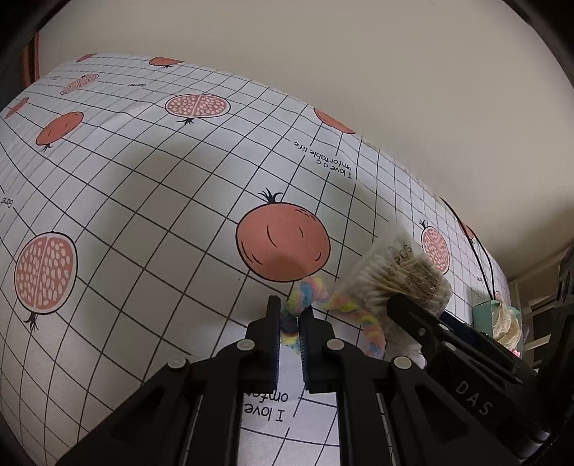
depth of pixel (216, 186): 15.1 cm.
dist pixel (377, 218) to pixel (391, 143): 18.2 cm.
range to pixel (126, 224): 11.5 cm.
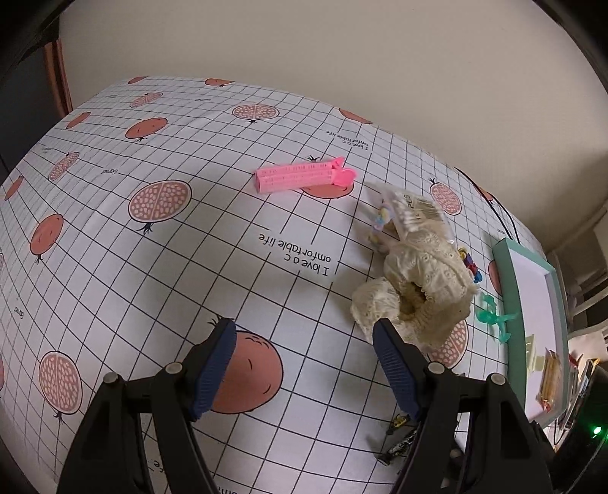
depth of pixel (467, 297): 13.5 cm.
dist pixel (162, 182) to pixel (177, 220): 6.2 cm.
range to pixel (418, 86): 29.0 cm.
